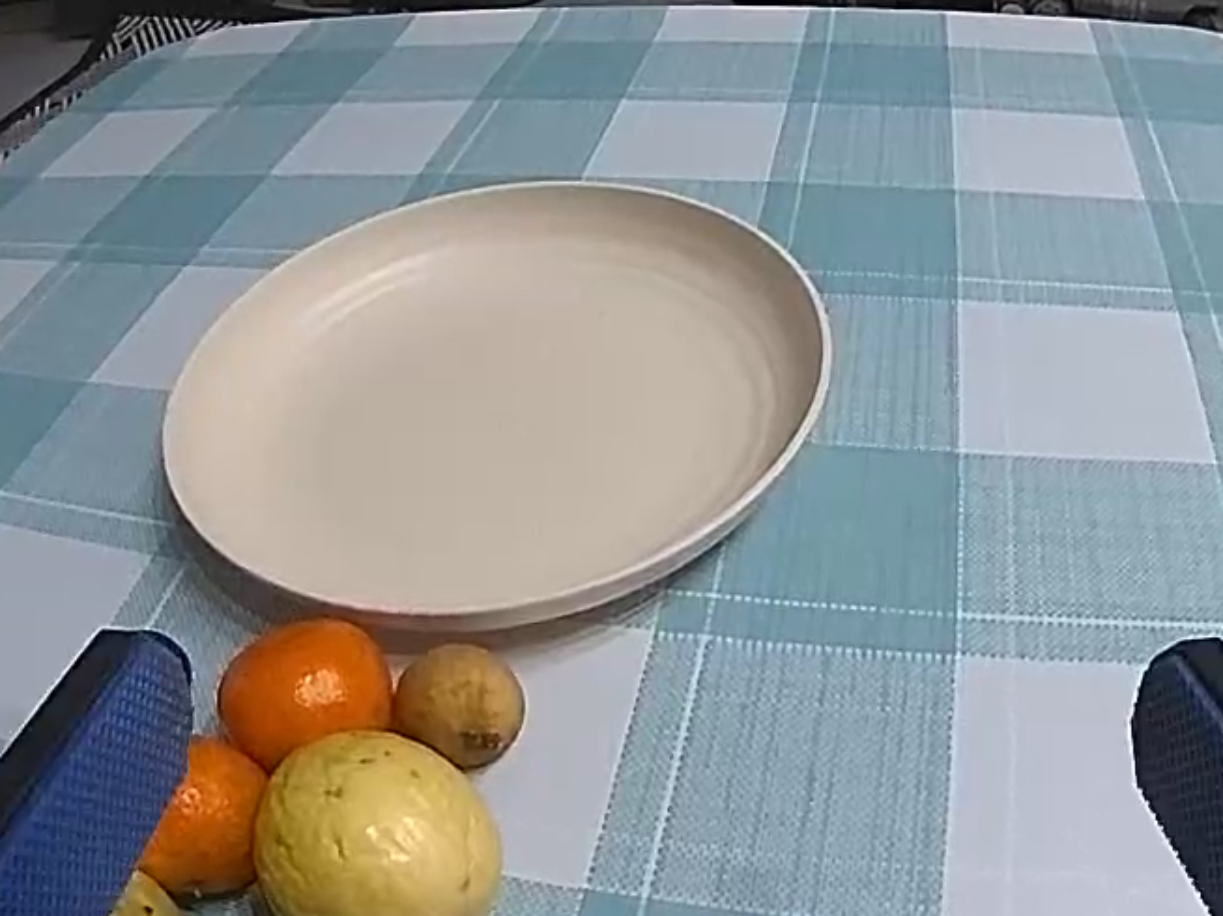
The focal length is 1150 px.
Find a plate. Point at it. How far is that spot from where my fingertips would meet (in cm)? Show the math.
Where the fingertips would meet: at (672, 652), depth ≈ 12.9 cm
Plate: at (498, 402), depth ≈ 37.8 cm
Forward = object depth - fingertip depth = 37.8 - 12.9 = 24.9 cm
Right of the fingertips ≈ -5.6 cm
Down from the fingertips ≈ -1.4 cm
Total distance = √(forward² + right² + down²) = √(24.9² + (-5.6)² + (-1.4)²) = 25.6 cm
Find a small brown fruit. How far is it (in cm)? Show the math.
Position in the image: (457, 698)
Opposite edges: (407, 670), (518, 735)
Apparent size = √((518 - 407)² + (735 - 670)²) = 129 px
True size ≈ 3.0 cm
Depth = focal length · true size / apparent size = 1150 · 3.0 / 129 = 26.7 cm
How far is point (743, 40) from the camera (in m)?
0.63
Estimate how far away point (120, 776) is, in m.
0.09
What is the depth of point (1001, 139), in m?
0.52
